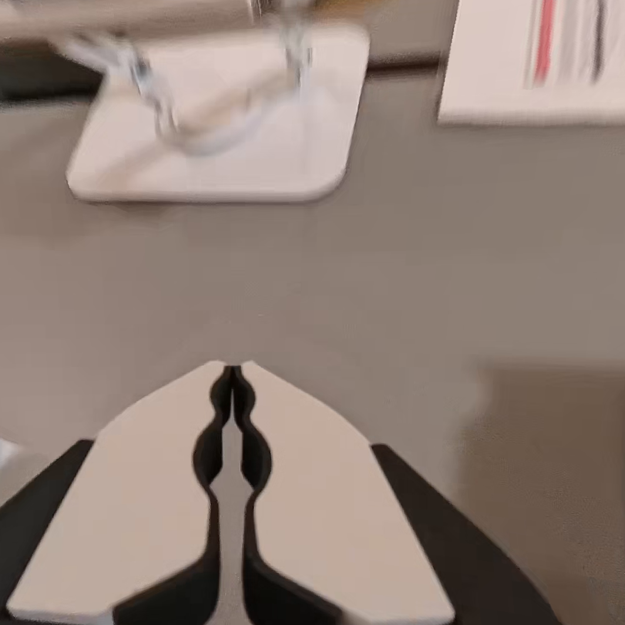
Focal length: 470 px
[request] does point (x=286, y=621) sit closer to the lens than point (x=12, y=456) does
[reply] Yes.
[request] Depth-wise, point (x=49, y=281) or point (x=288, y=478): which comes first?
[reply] Point (x=288, y=478).
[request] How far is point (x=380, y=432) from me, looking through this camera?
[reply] 25.9 cm.
